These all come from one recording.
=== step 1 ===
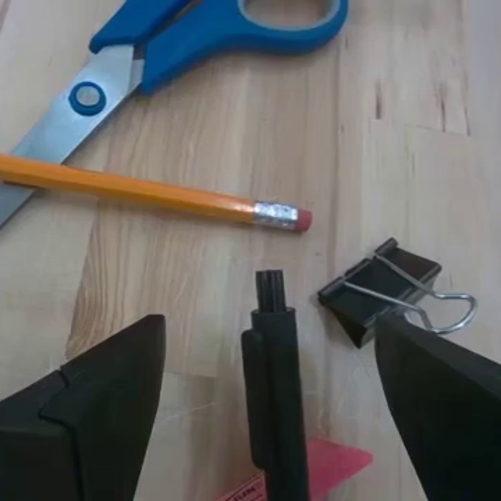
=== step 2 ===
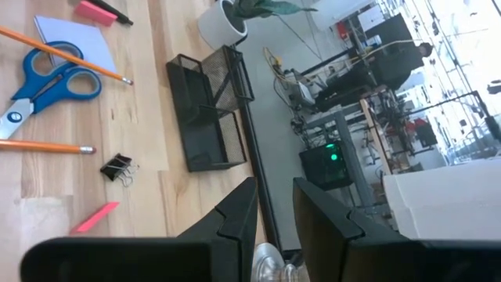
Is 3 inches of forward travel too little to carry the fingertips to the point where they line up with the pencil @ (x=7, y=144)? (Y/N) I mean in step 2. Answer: Y
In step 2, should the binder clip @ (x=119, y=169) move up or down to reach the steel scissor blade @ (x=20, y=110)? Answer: Up
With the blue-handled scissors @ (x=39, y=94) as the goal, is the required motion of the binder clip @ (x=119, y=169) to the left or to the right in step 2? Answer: Left
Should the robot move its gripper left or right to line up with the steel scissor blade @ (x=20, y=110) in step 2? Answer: Left
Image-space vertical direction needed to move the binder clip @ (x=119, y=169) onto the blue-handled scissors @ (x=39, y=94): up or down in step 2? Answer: Up
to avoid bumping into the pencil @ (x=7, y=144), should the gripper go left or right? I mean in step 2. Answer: Right
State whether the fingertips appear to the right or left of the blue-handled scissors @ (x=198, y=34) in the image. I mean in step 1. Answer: Right
